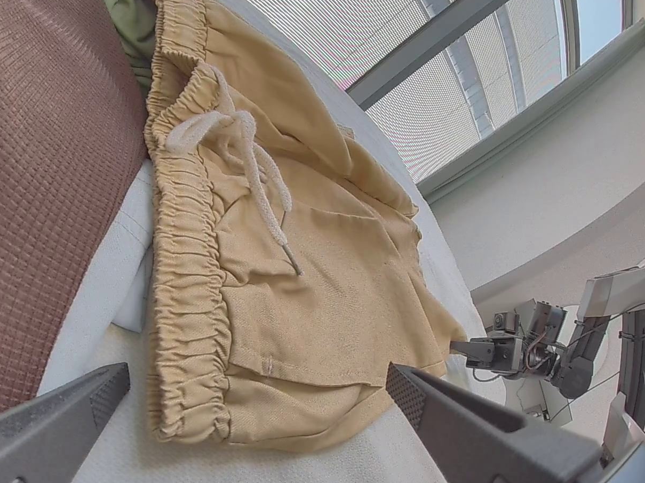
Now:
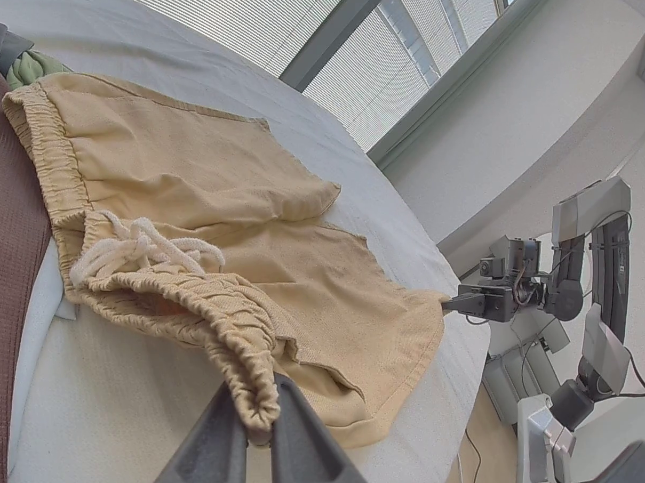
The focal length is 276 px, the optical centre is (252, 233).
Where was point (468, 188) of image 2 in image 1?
[500, 245]
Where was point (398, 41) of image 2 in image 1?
[456, 82]
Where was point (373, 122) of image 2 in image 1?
[419, 160]
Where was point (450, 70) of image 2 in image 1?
[506, 124]
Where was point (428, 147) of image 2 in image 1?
[468, 195]
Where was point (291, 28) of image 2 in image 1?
[357, 50]
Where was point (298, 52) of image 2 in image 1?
[359, 76]
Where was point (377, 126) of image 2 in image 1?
[422, 165]
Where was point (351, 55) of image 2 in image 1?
[411, 88]
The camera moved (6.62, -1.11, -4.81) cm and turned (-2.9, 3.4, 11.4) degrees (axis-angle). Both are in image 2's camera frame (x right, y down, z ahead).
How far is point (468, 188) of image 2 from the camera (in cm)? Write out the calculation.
Match in image 1: (500, 245)
Lens distortion: too large to triangulate
Depth by eye ≈ 163.5 cm
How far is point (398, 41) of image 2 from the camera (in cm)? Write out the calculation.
Match in image 1: (456, 82)
Lens distortion: too large to triangulate
Depth by eye ≈ 133.2 cm
